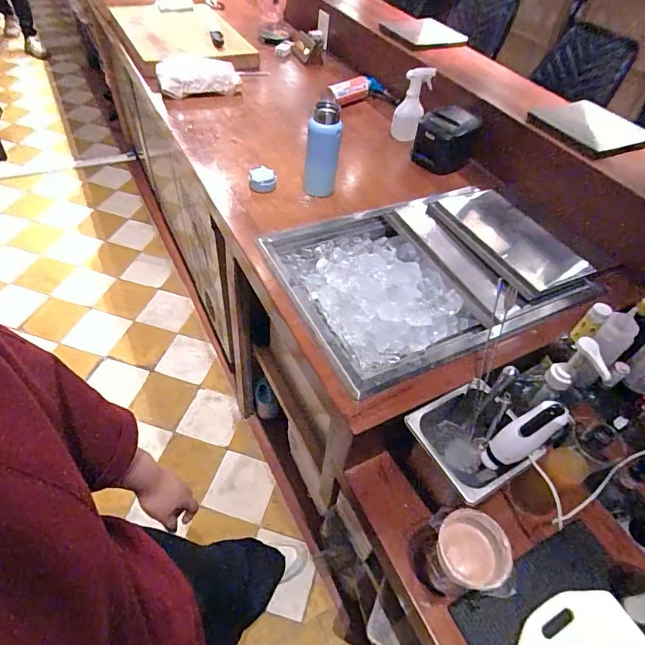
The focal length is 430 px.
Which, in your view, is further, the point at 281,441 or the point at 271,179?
the point at 281,441

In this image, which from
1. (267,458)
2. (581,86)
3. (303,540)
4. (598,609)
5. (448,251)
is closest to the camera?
(598,609)

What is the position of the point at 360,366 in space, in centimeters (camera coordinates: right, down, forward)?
(6.9, 8.0, 79.0)

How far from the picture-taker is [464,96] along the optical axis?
1232 millimetres

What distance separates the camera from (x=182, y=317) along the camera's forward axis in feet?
6.193

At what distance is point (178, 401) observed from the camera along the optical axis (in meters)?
1.638

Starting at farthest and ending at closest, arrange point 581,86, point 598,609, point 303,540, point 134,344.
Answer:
point 581,86 → point 134,344 → point 303,540 → point 598,609

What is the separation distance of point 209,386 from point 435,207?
1075mm

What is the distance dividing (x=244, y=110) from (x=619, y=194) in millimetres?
1056

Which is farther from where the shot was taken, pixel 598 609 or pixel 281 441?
pixel 281 441

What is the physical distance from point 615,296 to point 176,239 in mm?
1979

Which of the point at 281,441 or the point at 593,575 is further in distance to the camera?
the point at 281,441

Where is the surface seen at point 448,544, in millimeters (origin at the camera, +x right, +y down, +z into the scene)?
(178, 314, 614)

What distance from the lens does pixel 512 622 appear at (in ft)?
2.121

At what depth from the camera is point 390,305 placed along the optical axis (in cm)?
87.9

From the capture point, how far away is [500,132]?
44.60 inches

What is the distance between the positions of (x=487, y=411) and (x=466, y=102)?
900 millimetres

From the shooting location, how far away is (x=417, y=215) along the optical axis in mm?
1114

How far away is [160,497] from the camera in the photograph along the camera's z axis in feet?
2.001

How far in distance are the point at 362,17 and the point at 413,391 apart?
1.518 m

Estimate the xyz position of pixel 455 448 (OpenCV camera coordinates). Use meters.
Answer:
(0.223, 0.211, 0.729)

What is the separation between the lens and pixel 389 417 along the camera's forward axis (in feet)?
2.345

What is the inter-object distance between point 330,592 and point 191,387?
2.835 ft
